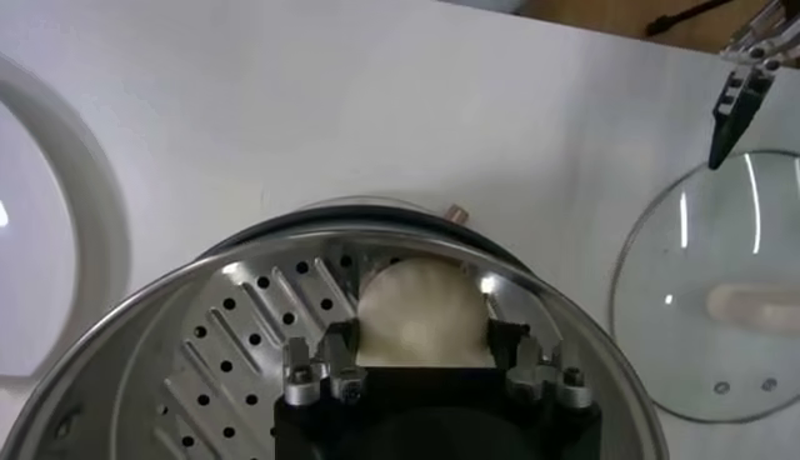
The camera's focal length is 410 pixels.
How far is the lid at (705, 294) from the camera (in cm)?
43.9
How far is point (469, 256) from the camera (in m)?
0.188
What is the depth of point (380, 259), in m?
0.232
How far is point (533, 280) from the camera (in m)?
0.185
